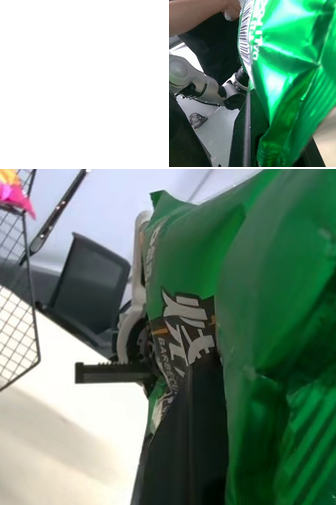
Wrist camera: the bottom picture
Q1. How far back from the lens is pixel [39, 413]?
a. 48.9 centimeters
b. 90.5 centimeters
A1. a

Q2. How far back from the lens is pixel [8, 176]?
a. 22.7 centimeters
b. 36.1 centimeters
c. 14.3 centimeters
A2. b

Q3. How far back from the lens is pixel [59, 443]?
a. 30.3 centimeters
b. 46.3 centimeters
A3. b

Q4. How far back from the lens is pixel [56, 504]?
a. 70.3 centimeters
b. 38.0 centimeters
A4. b

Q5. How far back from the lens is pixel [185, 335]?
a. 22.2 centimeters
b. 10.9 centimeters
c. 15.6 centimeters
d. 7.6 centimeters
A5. b

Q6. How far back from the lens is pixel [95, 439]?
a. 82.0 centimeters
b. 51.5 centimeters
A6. b

